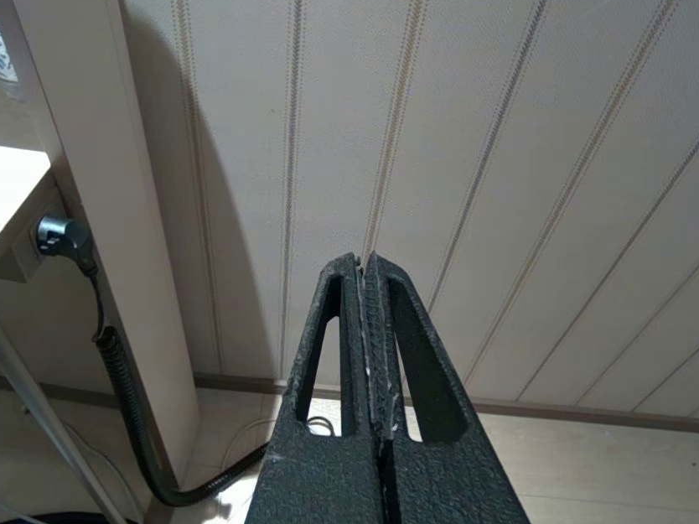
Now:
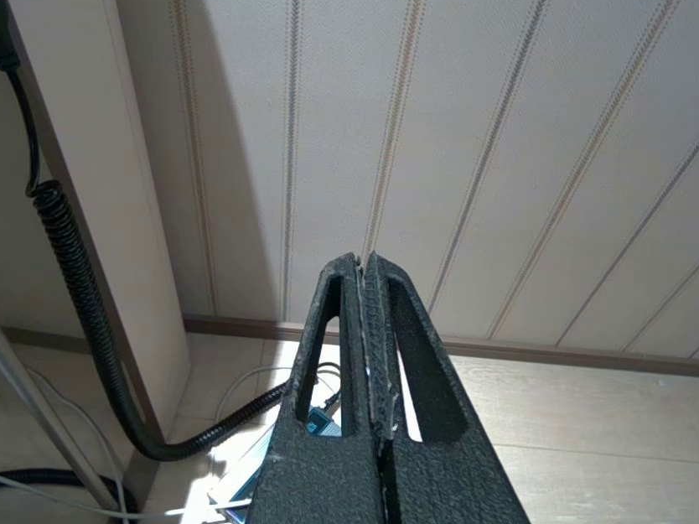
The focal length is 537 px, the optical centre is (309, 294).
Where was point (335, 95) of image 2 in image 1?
[321, 222]
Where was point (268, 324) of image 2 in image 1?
[267, 381]
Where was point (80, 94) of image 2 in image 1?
[127, 257]
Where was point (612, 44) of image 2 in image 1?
[535, 198]
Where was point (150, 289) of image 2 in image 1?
[170, 371]
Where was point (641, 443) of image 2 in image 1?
[586, 488]
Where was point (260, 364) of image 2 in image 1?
[260, 416]
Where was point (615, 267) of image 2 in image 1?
[557, 347]
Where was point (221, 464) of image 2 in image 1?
[227, 507]
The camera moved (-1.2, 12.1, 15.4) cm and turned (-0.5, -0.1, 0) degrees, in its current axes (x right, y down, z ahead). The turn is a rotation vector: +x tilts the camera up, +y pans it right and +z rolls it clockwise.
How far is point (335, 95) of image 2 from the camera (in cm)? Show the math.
Same point in image 1: (321, 222)
Lens distortion: small
With the camera's turn undone = (321, 222) rotated by (0.5, 0.1, 0) degrees = (322, 217)
Disparity in y = 217 − 95 = 122 px
Pixels from centre = 217 − 294 = -77 px
Depth = (focal length × move down − pixels from centre × move ahead) / disparity = (537 × 12.1 − (-77) × 15.4) / 122 = (6497.7 − (-1185.8)) / 122 = 7683.5 / 122 = 63.0 cm
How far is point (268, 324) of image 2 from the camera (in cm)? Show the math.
Same point in image 1: (267, 381)
Lens distortion: small
With the camera's turn undone = (267, 381) rotated by (0.5, 0.1, 0) degrees = (268, 376)
Disparity in y = 376 − 324 = 52 px
Pixels from centre = 376 − 294 = 82 px
Depth = (focal length × move down − pixels from centre × move ahead) / disparity = (537 × 12.1 − 82 × 15.4) / 52 = (6497.7 − 1262.8) / 52 = 5234.9 / 52 = 100.7 cm
